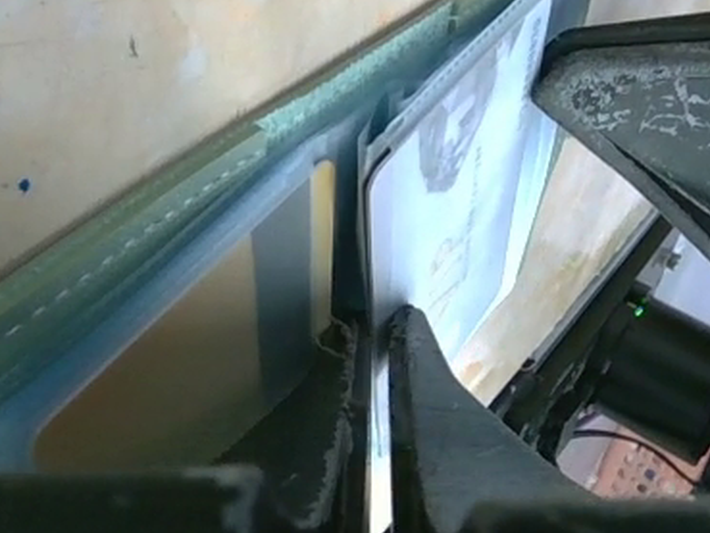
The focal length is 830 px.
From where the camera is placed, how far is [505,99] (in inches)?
5.70

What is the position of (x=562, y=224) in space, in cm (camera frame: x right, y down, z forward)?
(6.6, -1.3, 26.1)

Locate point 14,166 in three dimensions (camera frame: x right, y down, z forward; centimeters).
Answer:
(-3.1, -0.9, 7.6)

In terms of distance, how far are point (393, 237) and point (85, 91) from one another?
6.1 centimetres

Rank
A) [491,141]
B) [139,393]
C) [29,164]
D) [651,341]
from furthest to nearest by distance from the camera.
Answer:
[651,341] → [491,141] → [139,393] → [29,164]

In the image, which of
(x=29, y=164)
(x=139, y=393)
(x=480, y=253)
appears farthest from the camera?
(x=480, y=253)

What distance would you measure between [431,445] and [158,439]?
0.126 feet

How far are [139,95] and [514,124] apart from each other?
0.089 meters

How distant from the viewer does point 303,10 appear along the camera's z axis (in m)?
0.099

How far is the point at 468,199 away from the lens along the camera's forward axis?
6.10 inches

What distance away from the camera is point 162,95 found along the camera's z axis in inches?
3.41

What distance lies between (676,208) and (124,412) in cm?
11.3

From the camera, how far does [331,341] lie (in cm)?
12.5

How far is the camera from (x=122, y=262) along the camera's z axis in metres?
0.090

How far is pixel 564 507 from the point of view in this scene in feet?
0.111

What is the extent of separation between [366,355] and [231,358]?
0.022 metres

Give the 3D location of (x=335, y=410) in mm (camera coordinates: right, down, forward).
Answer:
(-2, 17, 97)

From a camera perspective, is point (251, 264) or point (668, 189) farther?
point (668, 189)

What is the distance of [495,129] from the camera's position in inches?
5.85

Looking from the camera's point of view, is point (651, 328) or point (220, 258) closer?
point (220, 258)

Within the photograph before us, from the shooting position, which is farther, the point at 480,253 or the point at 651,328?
the point at 651,328

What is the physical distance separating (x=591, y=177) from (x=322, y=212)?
0.169 metres

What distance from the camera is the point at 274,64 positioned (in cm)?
10.0
